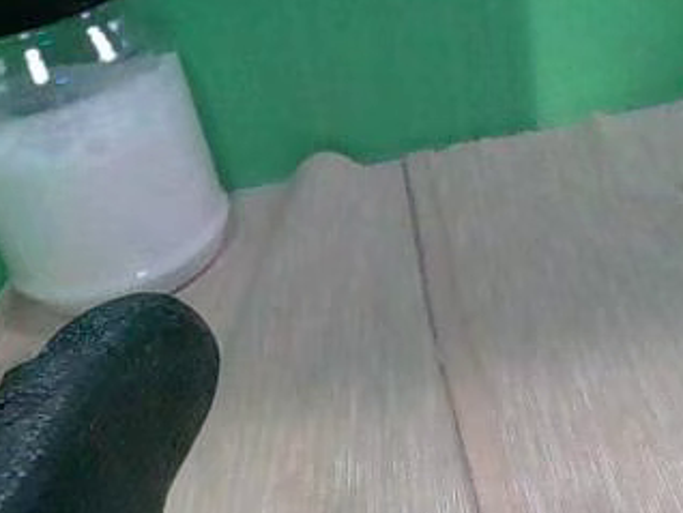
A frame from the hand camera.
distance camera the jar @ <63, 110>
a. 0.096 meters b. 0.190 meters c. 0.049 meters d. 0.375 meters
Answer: d
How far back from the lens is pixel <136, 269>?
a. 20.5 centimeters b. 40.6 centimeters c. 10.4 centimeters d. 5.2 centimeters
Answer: b
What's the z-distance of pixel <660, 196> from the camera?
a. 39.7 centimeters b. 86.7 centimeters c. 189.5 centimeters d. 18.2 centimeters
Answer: a
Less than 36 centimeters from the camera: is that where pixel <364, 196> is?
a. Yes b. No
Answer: b
